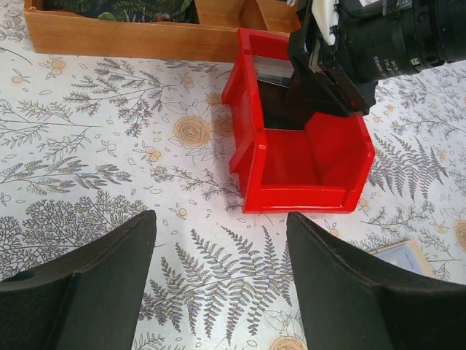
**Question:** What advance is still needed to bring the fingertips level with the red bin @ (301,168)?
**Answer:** About 15.8 cm

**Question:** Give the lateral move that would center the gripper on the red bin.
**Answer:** Right by 8.7 cm

